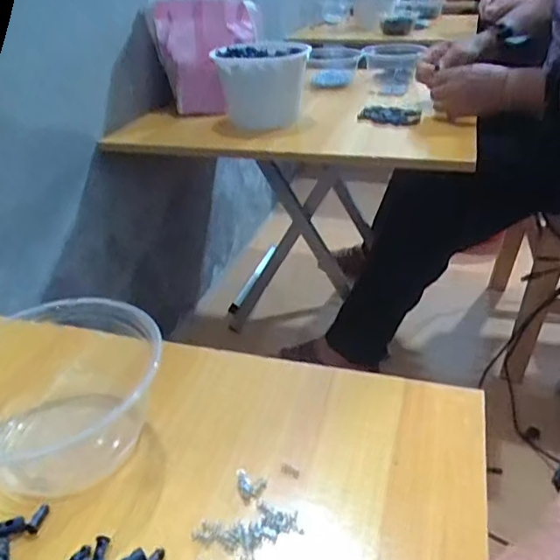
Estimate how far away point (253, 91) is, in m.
0.910
